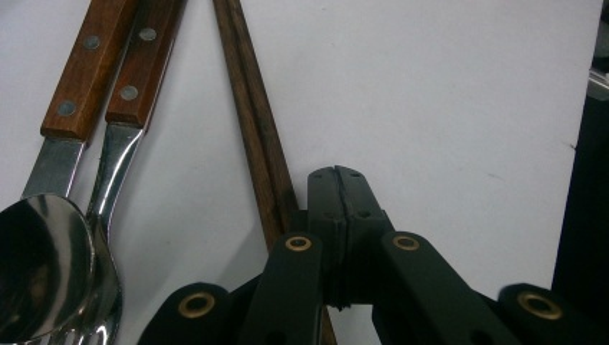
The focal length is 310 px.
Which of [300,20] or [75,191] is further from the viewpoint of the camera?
[300,20]

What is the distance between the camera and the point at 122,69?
11.2 centimetres

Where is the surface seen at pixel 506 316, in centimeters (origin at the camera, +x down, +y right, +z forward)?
(2.4, 3.3, 5.0)

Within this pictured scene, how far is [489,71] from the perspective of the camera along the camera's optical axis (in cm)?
14.6

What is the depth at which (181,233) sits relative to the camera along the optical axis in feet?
0.342

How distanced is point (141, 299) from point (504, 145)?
15.0 cm

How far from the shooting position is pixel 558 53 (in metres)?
0.155

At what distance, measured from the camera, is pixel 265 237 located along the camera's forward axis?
107mm

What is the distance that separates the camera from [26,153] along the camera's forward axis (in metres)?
0.108

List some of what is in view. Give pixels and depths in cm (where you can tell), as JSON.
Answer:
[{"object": "polished steel spoon bowl", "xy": [43, 259]}, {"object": "wooden chopsticks", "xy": [252, 108], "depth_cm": 12.2}]

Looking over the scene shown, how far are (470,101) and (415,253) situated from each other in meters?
0.103

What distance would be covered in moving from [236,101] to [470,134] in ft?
0.324

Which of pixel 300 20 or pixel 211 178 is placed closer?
pixel 211 178

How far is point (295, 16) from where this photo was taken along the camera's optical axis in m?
0.144

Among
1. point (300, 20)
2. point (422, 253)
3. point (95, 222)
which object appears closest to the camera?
point (422, 253)

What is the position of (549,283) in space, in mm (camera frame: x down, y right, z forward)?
(41, 89, 113)

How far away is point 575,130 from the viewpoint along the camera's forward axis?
13.9 cm

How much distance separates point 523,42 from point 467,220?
10.4 centimetres
